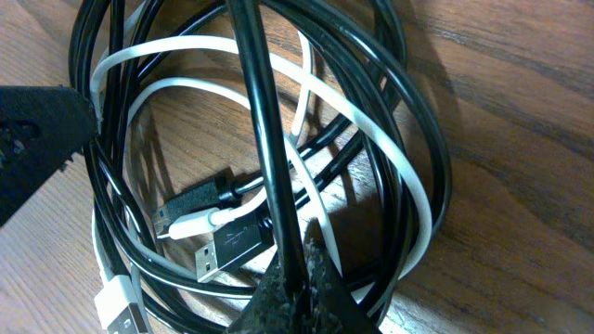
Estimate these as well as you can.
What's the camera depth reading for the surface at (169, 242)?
5.1 in
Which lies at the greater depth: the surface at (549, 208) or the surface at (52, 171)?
The surface at (52, 171)
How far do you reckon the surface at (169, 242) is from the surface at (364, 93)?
4.0 in
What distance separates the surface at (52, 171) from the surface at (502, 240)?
5.2 in
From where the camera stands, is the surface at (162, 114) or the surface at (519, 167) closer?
The surface at (519, 167)
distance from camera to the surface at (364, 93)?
3.1 in
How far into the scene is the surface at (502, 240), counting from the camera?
3.0 in
